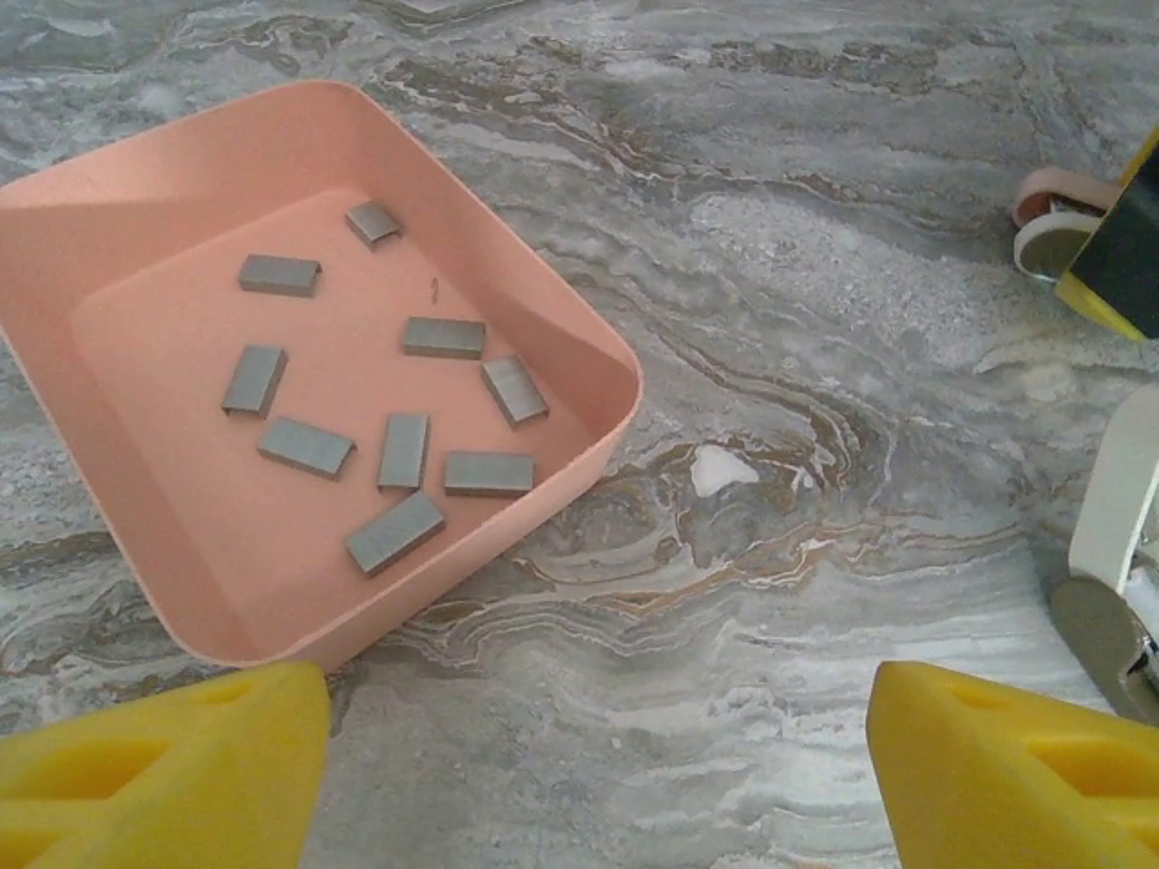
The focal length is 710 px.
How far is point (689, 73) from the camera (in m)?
0.343
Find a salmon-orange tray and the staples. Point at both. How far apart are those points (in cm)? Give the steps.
Salmon-orange tray: pixel (109, 201), depth ~ 23.3 cm
Staples: pixel (402, 449), depth ~ 21.7 cm
Offset in the image plane ~ 13.1 cm
Depth offset = 23.3 - 21.7 = 1.6 cm
Total distance = sqrt(offset in the image plane**2 + depth offset**2) = sqrt(13.1**2 + 1.6**2) = 13.2 cm
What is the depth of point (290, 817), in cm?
8.3
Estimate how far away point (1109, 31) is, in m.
0.391
